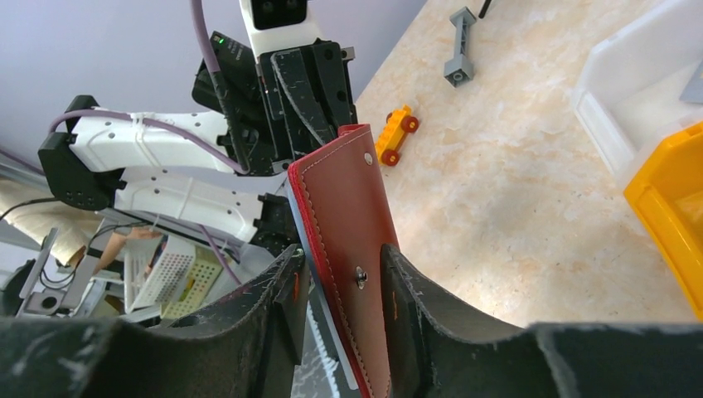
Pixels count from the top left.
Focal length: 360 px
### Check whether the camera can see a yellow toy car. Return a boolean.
True

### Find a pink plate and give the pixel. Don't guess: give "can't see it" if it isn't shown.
can't see it

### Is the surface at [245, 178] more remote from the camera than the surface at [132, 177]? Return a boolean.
True

